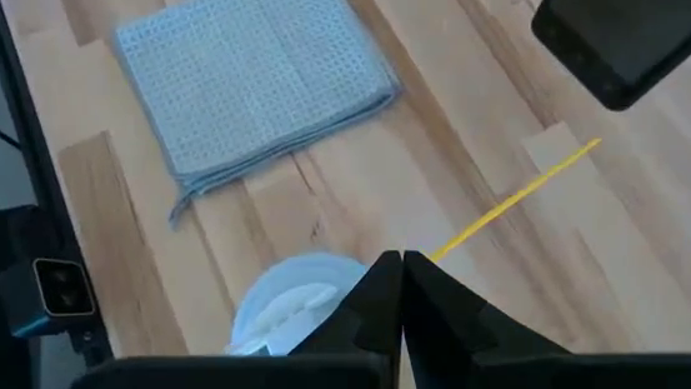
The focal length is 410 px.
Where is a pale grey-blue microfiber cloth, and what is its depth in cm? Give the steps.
Position in the image: (255, 64)
Endpoints: (151, 123), (352, 12)
Size in pixels = sqrt((352 - 151)**2 + (123 - 12)**2) = 230 px
Actual size ~ 19.8 cm
Distance from the camera = focal length * actual size / size in pixels = 410 * 19.8 / 230 = 35.3 cm
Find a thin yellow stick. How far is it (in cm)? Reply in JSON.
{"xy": [540, 180], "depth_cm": 32.4}
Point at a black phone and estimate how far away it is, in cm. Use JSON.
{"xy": [621, 25], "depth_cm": 18.1}
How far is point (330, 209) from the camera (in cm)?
32.3
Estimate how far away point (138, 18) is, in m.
0.37
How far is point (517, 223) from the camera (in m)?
0.32
